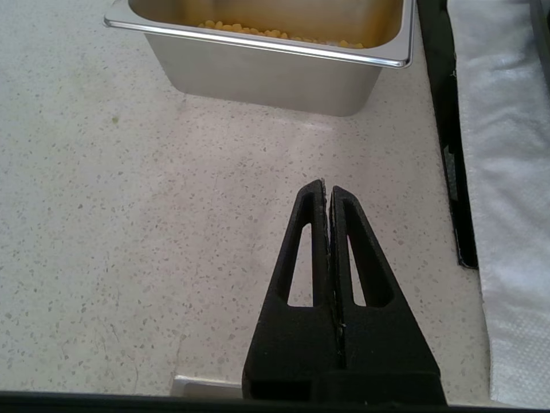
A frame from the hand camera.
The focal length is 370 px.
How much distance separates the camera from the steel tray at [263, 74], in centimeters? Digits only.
29.2
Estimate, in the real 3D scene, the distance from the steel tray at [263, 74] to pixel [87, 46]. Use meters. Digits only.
0.215
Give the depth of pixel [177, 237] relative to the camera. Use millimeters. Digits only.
285
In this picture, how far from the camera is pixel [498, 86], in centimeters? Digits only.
32.6
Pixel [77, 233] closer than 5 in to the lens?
Nope
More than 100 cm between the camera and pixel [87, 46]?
Nope
